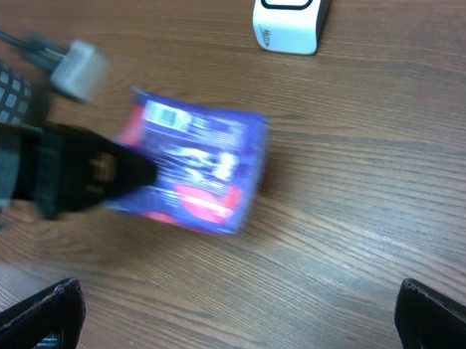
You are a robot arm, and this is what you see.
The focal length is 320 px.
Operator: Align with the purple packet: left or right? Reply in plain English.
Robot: Hmm, left.
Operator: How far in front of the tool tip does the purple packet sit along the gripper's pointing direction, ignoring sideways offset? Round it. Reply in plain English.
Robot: 22 cm ahead.
